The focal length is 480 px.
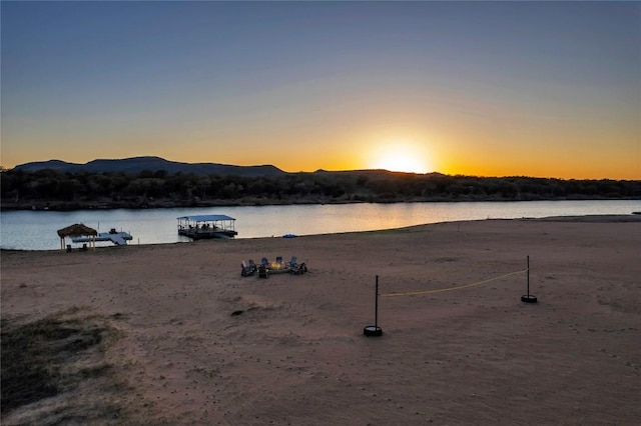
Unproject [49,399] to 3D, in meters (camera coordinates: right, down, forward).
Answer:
(-4.55, 3.14, 8.00)

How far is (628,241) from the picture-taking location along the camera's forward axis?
1150 inches

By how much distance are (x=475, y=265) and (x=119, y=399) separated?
16.5 meters

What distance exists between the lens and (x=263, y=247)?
30281 millimetres

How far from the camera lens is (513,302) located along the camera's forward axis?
45.3ft

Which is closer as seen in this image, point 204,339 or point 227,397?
point 227,397

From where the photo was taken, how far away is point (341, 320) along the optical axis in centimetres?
1242

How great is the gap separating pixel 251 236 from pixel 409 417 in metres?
40.2

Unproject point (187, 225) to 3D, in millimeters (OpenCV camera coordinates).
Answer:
(-15299, 1443, 54906)

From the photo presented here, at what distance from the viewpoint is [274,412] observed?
741cm

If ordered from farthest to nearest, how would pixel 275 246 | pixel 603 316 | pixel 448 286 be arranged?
pixel 275 246 → pixel 448 286 → pixel 603 316

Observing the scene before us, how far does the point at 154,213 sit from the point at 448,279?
6811cm

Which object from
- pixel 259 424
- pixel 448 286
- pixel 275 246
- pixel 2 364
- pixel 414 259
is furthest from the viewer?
pixel 275 246

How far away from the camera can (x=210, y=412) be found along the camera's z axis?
7457mm

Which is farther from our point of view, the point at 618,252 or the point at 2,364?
the point at 618,252

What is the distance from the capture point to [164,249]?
29953mm

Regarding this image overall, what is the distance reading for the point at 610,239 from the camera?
30625mm

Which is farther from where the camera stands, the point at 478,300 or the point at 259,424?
the point at 478,300

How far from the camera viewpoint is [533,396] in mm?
7723

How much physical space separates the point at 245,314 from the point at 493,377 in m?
6.93

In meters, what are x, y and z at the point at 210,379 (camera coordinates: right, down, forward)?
(-2.01, 3.06, 8.73)

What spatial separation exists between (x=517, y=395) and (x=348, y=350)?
3.51 metres

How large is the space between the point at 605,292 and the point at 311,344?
10.3 metres
